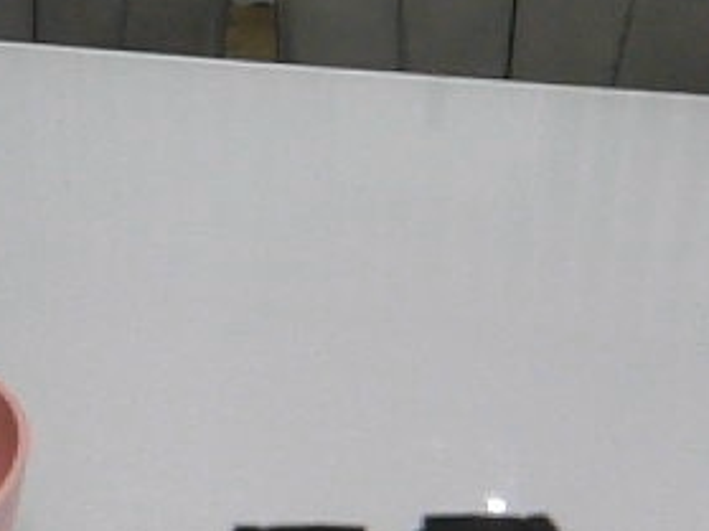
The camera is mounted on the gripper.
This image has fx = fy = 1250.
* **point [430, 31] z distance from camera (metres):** 1.269
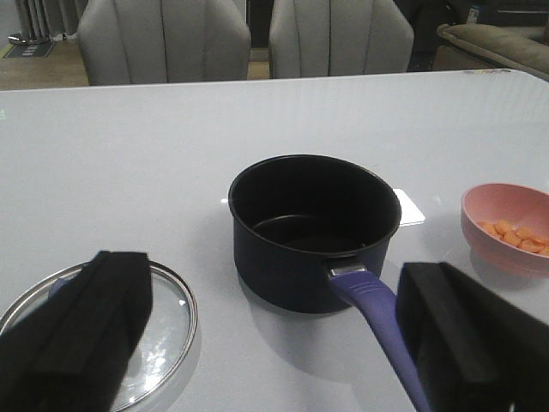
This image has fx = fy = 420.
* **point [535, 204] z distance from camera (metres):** 0.496
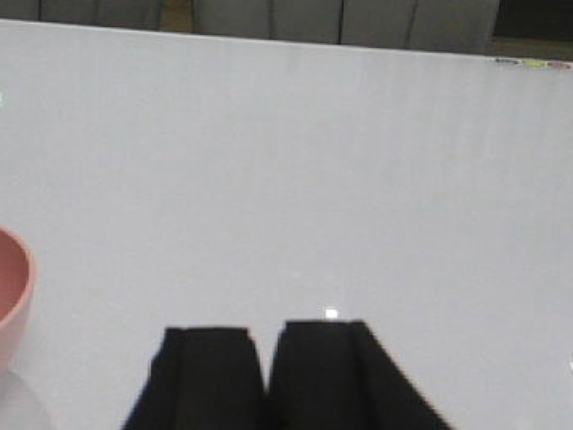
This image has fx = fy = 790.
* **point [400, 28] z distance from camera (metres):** 1.228
